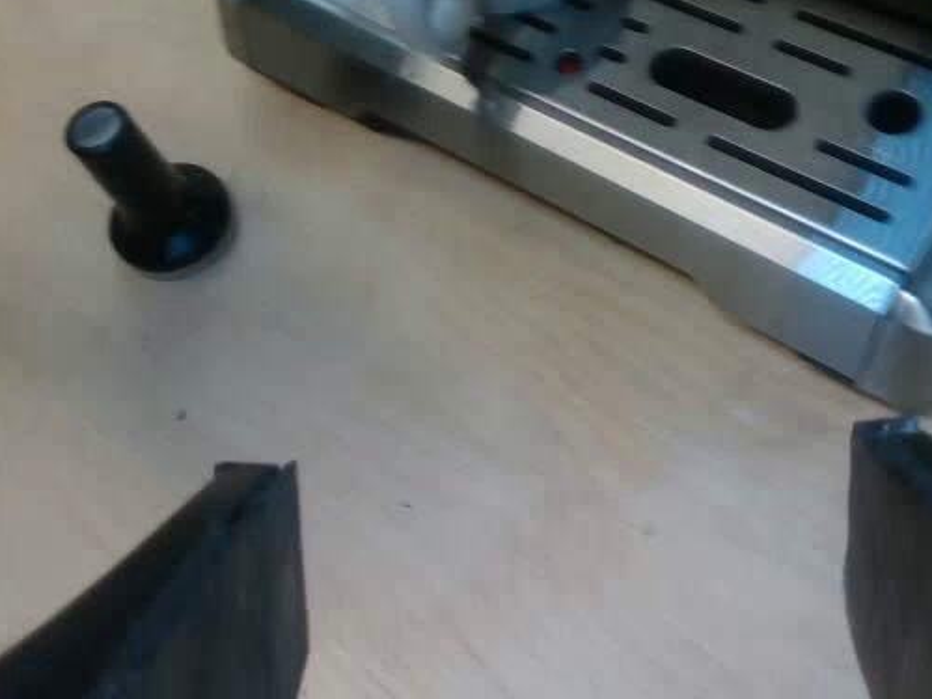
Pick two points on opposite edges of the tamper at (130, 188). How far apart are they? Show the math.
Physical size ≈ 7.2 cm
Edges: (66, 142), (215, 251)
Size in pixels = √((215 − 66)² + (251 − 142)²) = 185 px
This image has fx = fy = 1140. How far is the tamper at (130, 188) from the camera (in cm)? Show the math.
Depth = focal length × physical size ÷ size in pixels = 1140 × 7.2 ÷ 185 = 44.4 cm
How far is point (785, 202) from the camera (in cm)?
37.8
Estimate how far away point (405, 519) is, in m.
0.40
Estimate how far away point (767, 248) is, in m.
0.37
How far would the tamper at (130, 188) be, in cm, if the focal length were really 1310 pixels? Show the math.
Depth = focal length × physical size ÷ size in pixels = 1310 × 7.2 ÷ 185 = 51.0 cm
